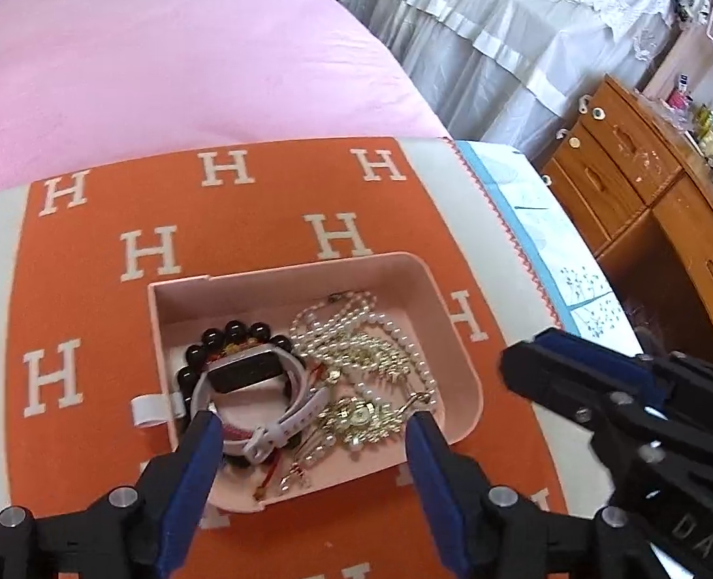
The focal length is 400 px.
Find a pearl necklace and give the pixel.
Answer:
(371,316)

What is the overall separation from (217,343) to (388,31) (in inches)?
78.56

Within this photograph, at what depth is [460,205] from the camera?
43.4cm

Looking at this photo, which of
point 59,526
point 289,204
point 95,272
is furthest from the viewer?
point 289,204

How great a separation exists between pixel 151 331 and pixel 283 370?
10.7cm

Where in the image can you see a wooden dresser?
[665,213]

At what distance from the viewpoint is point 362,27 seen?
3.374 ft

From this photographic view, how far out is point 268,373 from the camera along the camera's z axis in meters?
0.244

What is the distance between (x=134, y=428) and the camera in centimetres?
22.7

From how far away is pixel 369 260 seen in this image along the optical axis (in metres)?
0.293

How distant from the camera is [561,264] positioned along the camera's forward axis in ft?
1.447

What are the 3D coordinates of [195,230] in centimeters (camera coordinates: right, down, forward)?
(-13.7, -5.2, 32.4)

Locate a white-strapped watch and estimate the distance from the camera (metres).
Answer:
(253, 378), 0.241 metres

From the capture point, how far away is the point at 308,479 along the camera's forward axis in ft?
0.800

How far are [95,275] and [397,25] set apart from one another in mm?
1903

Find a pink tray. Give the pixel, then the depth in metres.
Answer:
(426, 318), 0.305 metres

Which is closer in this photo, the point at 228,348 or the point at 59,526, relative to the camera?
the point at 59,526

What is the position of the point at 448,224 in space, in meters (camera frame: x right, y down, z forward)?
(0.097, -0.069, 0.412)

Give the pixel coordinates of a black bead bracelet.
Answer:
(228, 335)

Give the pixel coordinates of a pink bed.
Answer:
[65,81]

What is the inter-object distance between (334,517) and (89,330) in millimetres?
222

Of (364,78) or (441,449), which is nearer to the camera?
(441,449)

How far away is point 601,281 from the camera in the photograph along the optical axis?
1.494 ft
